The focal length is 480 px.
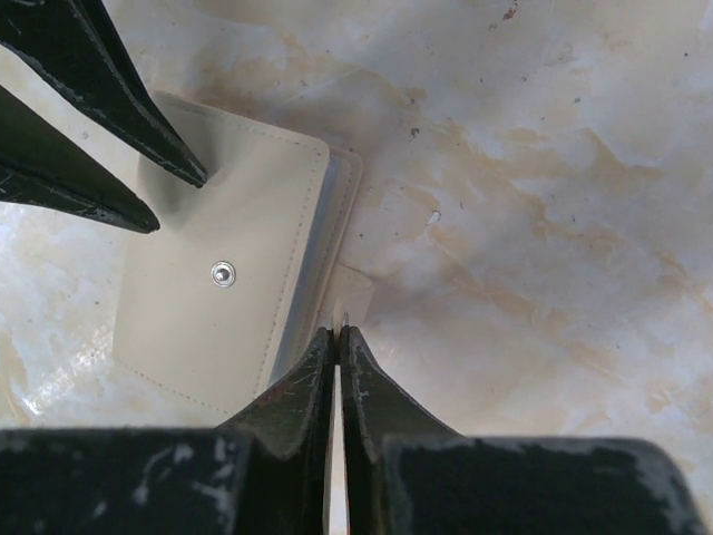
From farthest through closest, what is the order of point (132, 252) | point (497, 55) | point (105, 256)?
point (105, 256)
point (132, 252)
point (497, 55)

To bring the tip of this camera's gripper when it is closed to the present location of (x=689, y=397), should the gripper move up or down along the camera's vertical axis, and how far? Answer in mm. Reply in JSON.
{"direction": "down", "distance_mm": 25}

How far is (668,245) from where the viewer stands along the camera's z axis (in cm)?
16.1

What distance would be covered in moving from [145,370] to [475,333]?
0.126 metres

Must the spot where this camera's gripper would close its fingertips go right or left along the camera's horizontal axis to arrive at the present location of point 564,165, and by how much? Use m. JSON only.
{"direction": "right", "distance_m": 0.075}

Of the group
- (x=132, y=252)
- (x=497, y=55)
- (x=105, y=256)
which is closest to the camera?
(x=497, y=55)

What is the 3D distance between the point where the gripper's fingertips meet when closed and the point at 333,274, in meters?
0.043

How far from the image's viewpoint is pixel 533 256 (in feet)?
0.559

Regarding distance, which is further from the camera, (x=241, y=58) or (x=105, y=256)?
(x=105, y=256)

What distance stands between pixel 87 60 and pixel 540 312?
0.159 m

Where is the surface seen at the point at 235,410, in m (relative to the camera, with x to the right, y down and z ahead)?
(-0.044, 0.052, 0.173)

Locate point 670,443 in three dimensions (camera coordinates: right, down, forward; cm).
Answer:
(11.6, 6.5, 17.7)

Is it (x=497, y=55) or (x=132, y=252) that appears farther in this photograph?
(x=132, y=252)

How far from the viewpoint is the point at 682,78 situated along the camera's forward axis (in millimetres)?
149

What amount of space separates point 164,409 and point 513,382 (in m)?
0.154

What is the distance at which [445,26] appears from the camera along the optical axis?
0.158m

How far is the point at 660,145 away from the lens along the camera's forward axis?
0.154 metres

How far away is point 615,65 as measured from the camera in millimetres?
151

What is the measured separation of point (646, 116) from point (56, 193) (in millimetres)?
174

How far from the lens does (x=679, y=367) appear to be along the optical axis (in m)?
0.169

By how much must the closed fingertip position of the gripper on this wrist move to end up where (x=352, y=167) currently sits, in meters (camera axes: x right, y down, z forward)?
(0.004, -0.057, 0.025)

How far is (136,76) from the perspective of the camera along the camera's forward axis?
13.5 cm

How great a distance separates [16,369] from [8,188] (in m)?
0.164

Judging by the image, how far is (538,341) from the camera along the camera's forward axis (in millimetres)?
177

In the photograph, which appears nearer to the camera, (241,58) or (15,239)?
(241,58)

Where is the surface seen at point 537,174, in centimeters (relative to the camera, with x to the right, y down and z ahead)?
(6.1, -3.2, 16.4)

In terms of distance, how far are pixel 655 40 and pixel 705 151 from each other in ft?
0.125
